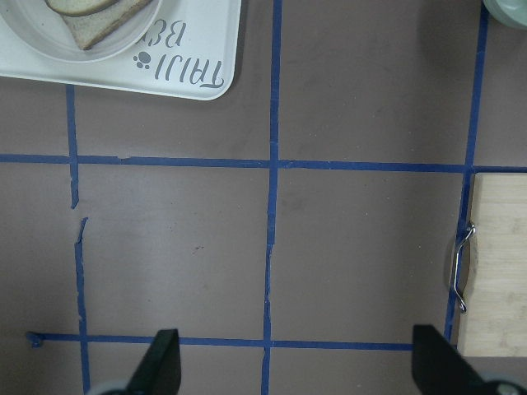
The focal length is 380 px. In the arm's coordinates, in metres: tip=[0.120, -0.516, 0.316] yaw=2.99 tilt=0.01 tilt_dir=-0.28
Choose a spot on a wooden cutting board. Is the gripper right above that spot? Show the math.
Wooden cutting board: at (492, 325)
Spot straight below the gripper: (277, 215)
Gap right in the image ~ 0.269 m
Gap up in the image ~ -0.146 m
Image right, in the arm's axes = (cos(yaw), sin(yaw)) = (cos(2.99), sin(2.99)) = (-0.989, 0.151)
Image up, in the arm's axes = (-sin(yaw), cos(yaw)) = (-0.151, -0.989)
Move = gap right * image right + gap up * image up = 0.269 * (-0.989, 0.151) + (-0.146) * (-0.151, -0.989) = (-0.244, 0.185) m
Target = tip + move = (0.120, -0.516) + (-0.244, 0.185) = (-0.124, -0.331) m
Distance to move = sqrt((-0.244)**2 + 0.185**2) = 0.306 m
Lined up (within 0.02 m)? 0.306 >= 0.02, so no
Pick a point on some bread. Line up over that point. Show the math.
Bread: at (88, 29)
Spot straight below the gripper: (277, 215)
Gap right in the image ~ -0.211 m
Gap up in the image ~ 0.224 m
Image right, in the arm's axes = (cos(yaw), sin(yaw)) = (cos(2.99), sin(2.99)) = (-0.989, 0.151)
Image up, in the arm's axes = (-sin(yaw), cos(yaw)) = (-0.151, -0.989)
Move = gap right * image right + gap up * image up = -0.211 * (-0.989, 0.151) + 0.224 * (-0.151, -0.989) = (0.175, -0.253) m
Target = tip + move = (0.120, -0.516) + (0.175, -0.253) = (0.295, -0.769) m
Distance to move = sqrt(0.175**2 + (-0.253)**2) = 0.308 m
Lined up before the move (within 0.02 m)? 0.308 >= 0.02, so no
